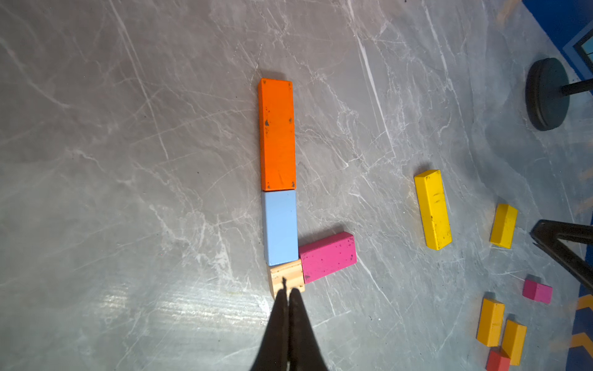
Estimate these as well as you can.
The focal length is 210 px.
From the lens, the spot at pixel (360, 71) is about 0.23 metres away.
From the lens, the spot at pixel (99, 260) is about 0.15 metres away.
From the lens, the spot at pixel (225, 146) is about 0.18 metres away.
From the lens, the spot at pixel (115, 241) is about 0.15 metres away.
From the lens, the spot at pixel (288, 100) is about 0.18 metres away.
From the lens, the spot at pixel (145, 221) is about 0.16 metres away.
